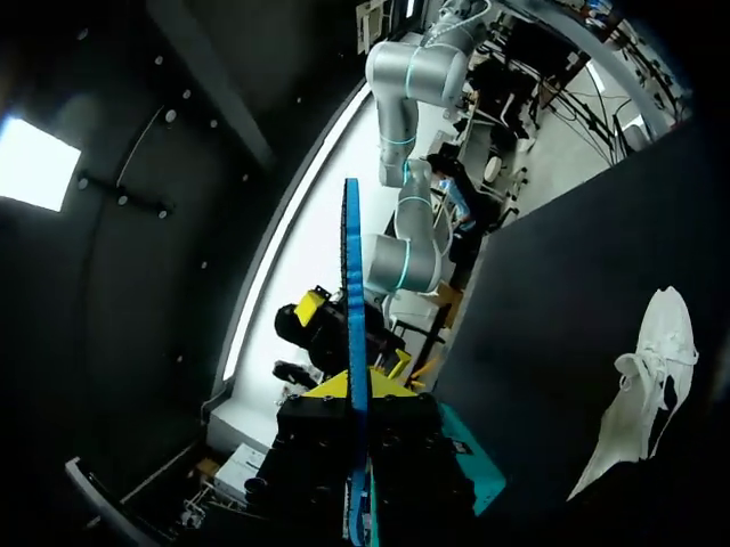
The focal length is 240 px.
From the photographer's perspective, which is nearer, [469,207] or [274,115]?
[469,207]

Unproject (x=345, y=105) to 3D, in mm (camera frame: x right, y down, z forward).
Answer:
(-274, -2688, 3008)

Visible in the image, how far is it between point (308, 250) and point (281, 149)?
157.5cm

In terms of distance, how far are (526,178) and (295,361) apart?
3825 millimetres

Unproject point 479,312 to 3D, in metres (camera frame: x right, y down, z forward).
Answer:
(0.405, 0.116, 0.763)

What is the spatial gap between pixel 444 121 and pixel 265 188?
125.91 inches

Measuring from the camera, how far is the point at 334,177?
11.140 ft

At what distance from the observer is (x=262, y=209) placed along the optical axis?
300.6cm

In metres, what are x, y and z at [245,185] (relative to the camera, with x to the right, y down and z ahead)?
(-1.642, -1.325, 2.917)

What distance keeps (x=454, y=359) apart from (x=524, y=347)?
1.209ft

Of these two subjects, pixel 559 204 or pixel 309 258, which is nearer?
pixel 559 204

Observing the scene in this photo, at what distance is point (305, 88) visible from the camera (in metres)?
2.79

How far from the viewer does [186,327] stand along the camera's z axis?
107.52 inches

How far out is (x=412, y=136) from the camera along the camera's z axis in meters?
0.48

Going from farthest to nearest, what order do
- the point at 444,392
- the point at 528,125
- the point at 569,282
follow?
the point at 528,125 > the point at 444,392 > the point at 569,282

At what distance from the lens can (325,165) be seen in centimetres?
341.9

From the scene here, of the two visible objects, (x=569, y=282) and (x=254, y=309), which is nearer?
(x=569, y=282)

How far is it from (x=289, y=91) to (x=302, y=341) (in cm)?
332.5

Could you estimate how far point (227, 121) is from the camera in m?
1.65

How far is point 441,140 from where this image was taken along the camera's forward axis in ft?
10.66

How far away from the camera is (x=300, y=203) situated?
10.845ft

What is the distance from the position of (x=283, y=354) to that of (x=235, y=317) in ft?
2.94

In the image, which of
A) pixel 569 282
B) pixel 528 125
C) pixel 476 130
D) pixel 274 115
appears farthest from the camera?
pixel 476 130
